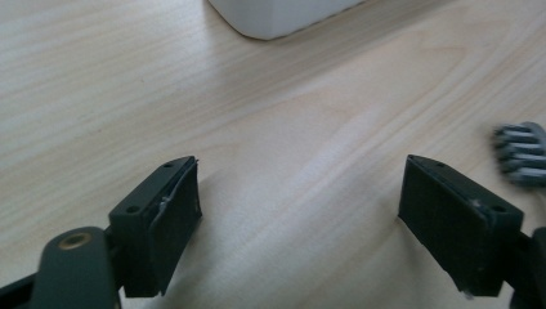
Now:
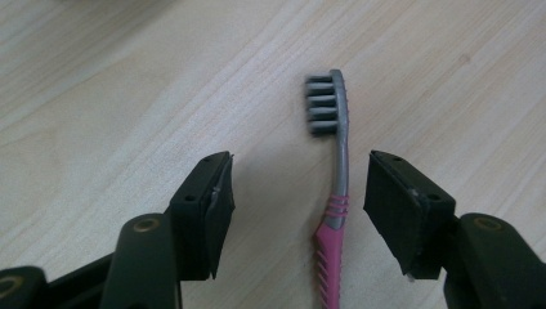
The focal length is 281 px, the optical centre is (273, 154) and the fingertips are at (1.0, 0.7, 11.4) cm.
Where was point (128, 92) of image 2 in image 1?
[311, 120]
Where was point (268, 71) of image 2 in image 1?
[448, 120]
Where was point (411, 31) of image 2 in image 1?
out of view
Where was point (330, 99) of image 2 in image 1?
[536, 148]
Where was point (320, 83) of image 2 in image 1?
[517, 131]
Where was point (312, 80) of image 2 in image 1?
[507, 128]
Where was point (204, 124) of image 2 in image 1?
[387, 160]
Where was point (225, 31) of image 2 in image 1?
[402, 82]
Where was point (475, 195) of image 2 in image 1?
out of view
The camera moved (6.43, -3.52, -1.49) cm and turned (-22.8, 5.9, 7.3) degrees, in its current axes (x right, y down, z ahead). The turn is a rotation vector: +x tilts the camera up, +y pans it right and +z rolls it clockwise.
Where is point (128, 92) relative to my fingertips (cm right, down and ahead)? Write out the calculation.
Match in image 1: (311, 120)
Lens distortion: small
Without the rotation = (311, 120) rotated by (22.8, -5.9, -7.3) degrees = (272, -9)
Shift in x = 272 - 128 = 144 px
Pixels from centre = 272 - 273 = -1 px
Depth = (focal length * move right - pixels from centre * move ahead) / shift = (281 * 6.43 - (-1) * (-1.49)) / 144 = (1806.83 - 1.49) / 144 = 1805.34 / 144 = 12.5 cm
Right of the camera = (x - centre x) * depth / focal length = (128 - 273) * 12.5 / 281 = -6.5 cm
Down from the camera = (y - centre y) * depth / focal length = (92 - 154) * 12.5 / 281 = -2.8 cm
From the fingertips = (right, down, depth) - fingertips = (-6.5, -2.8, 12.5) - (1.0, 0.7, 11.4) = (-7.5, -3.5, 1.1) cm
If I closed now, would that point be between the fingertips? no
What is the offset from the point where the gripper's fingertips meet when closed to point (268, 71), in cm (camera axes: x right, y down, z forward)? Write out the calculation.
Match in image 1: (448, 120)
Lens distortion: small
Without the rotation = (448, 120) rotated by (22.8, -5.9, -7.3) degrees = (419, -24)
Shift in x = 419 - 268 = 151 px
Pixels from centre = 419 - 273 = 146 px
Depth = (focal length * move right - pixels from centre * move ahead) / shift = (281 * 6.43 - 146 * (-1.49)) / 151 = (1806.83 - (-217.54)) / 151 = 2024.37 / 151 = 13.4 cm
Right of the camera = (x - centre x) * depth / focal length = (268 - 273) * 13.4 / 281 = -0.2 cm
Down from the camera = (y - centre y) * depth / focal length = (71 - 154) * 13.4 / 281 = -4.0 cm
From the fingertips = (right, down, depth) - fingertips = (-0.2, -4.0, 13.4) - (1.0, 0.7, 11.4) = (-1.2, -4.7, 2.0) cm
If I closed now, would that point be between the fingertips? no
